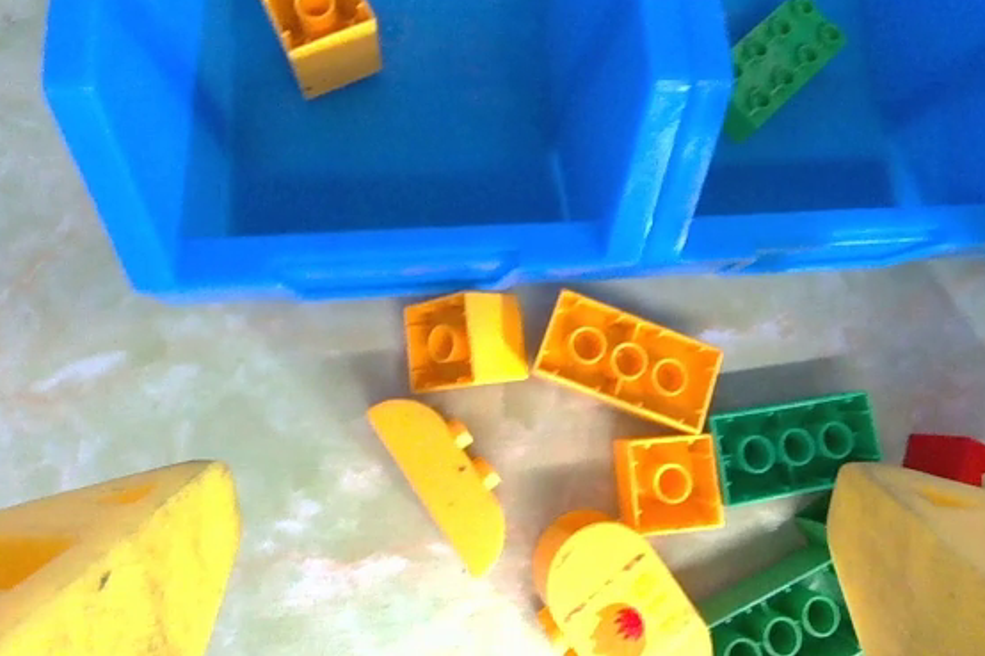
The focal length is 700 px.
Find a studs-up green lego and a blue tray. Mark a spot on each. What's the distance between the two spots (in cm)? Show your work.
Studs-up green lego: at (795, 41), depth ≈ 29.3 cm
Blue tray: at (498, 160), depth ≈ 28.1 cm
Offset across the image ≈ 13.5 cm
Depth offset = 29.3 − 28.1 = 1.2 cm
Straight-line distance = √(offset across the image² + depth offset²) = √(13.5² + 1.2²) = 13.6 cm
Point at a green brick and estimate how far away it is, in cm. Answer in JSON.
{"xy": [786, 614], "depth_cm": 24.3}
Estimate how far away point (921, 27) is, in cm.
28.9
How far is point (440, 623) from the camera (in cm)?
24.1
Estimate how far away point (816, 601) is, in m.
0.248
